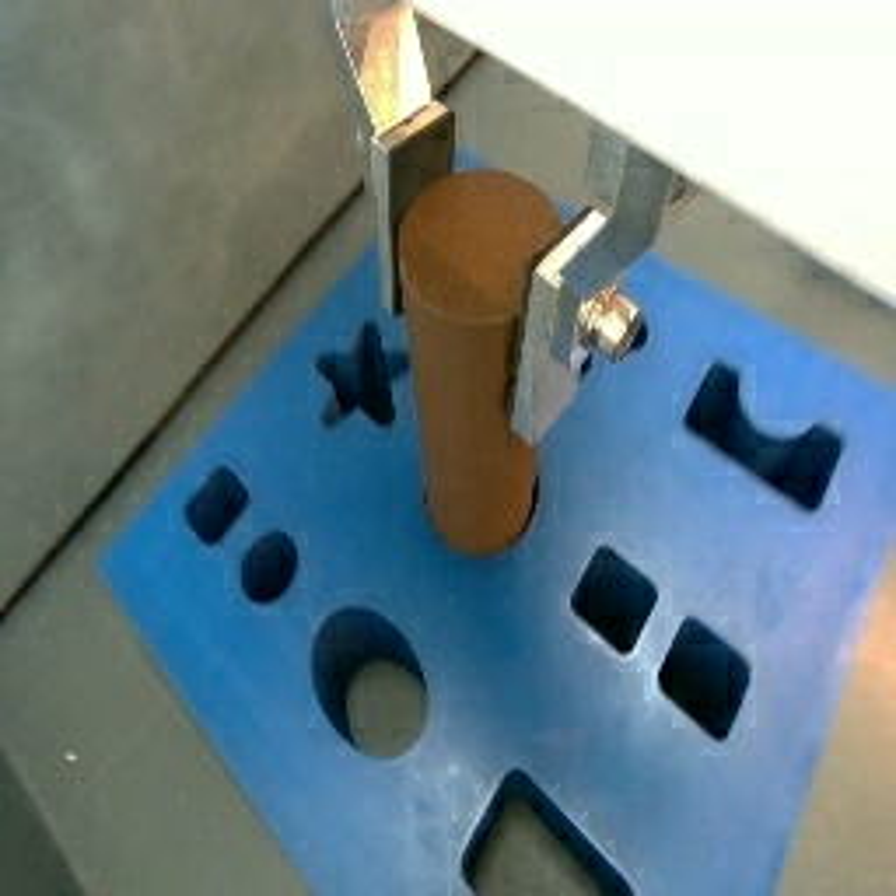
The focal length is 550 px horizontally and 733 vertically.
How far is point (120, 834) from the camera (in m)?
0.222
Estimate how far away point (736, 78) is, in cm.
6.4
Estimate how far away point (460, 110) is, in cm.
39.9
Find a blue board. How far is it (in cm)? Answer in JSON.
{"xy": [687, 771], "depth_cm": 16.5}
